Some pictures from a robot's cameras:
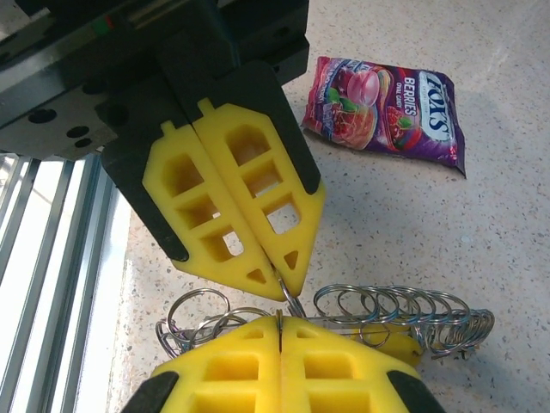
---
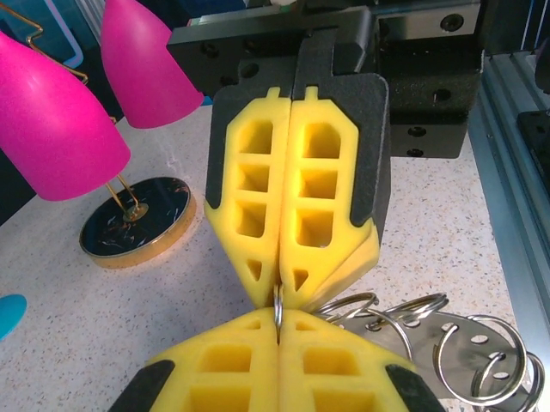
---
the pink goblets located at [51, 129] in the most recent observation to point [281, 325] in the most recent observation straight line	24 centimetres
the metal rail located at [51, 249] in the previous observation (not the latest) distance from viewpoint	26 centimetres
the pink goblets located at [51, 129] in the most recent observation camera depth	24 centimetres
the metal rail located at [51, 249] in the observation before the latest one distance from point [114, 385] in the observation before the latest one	12 centimetres
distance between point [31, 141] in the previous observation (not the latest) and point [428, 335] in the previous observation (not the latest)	25 centimetres
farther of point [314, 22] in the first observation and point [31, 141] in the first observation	Point [314, 22] in the first observation
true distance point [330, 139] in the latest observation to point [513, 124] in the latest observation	45 centimetres
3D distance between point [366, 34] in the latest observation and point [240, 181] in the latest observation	5 centimetres
